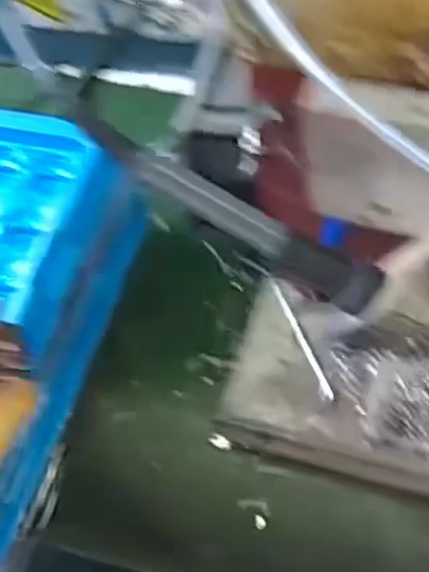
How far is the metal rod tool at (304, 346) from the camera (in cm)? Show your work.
Edges: (276, 278), (334, 402)
True size parallel to the image plane ~ 8.2 cm
Apparent size = sqrt((334 - 276)**2 + (402 - 278)**2) = 137 px
Focal length ~ 690 px
Distance from the camera = focal length * true size / apparent size = 690 * 8.2 / 137 = 41.3 cm
